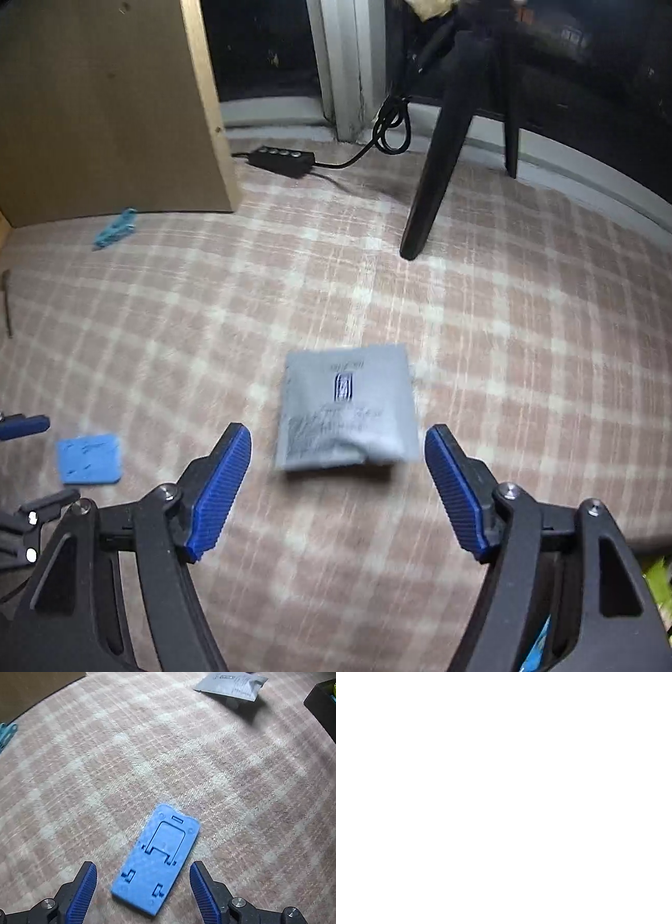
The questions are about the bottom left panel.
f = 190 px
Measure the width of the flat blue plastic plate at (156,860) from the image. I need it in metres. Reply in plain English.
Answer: The width across the flat blue plastic plate at (156,860) works out to 0.037 metres.
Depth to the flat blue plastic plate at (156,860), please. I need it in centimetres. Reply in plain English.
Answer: Relative to the camera, the flat blue plastic plate at (156,860) sits at a depth of 13.3 centimetres.
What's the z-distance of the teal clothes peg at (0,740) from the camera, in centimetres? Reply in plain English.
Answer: Measured from the camera, the teal clothes peg at (0,740) is 17.1 centimetres away.
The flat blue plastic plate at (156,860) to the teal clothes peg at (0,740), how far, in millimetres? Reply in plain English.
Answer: The vector from the flat blue plastic plate at (156,860) to the teal clothes peg at (0,740) has a length of 216 millimetres.
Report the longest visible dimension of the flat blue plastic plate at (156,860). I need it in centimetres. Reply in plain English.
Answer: The longest visible dimension of the flat blue plastic plate at (156,860) is 7.6 centimetres.
